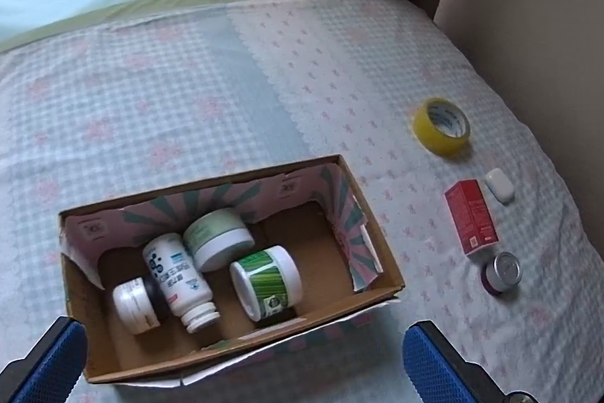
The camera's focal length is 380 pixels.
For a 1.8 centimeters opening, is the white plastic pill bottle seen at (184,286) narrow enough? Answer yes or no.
no
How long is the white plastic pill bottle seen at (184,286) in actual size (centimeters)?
10.6
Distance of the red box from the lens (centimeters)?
46.8
